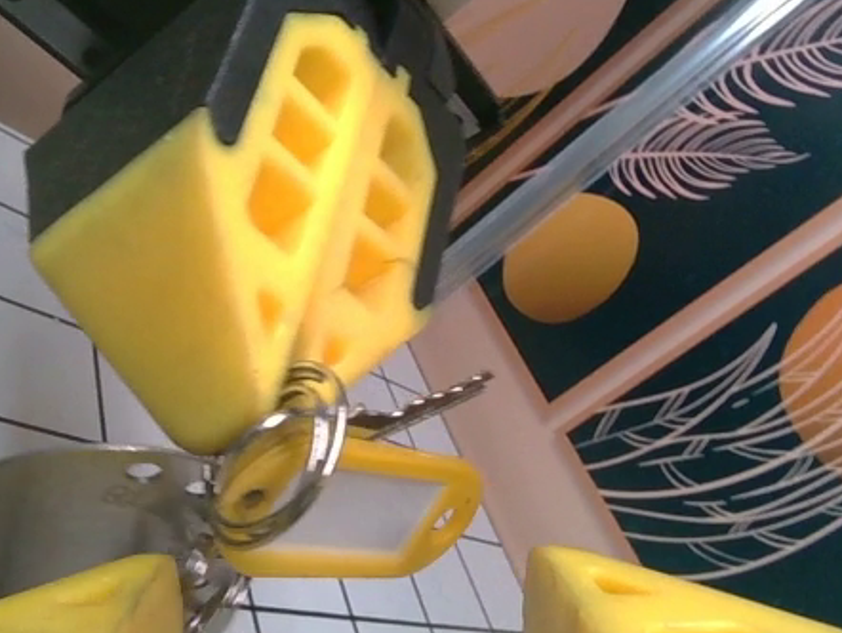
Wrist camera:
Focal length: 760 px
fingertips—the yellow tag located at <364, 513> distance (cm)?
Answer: Approx. 1.5 centimeters.
